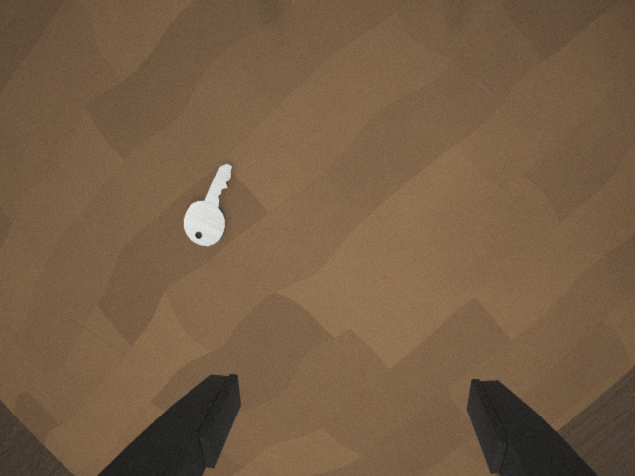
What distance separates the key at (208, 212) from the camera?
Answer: About 210 millimeters.
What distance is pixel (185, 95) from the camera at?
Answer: Pixel (185, 95) sits about 201 millimeters away.
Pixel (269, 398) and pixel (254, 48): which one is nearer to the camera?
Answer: That's pixel (254, 48).
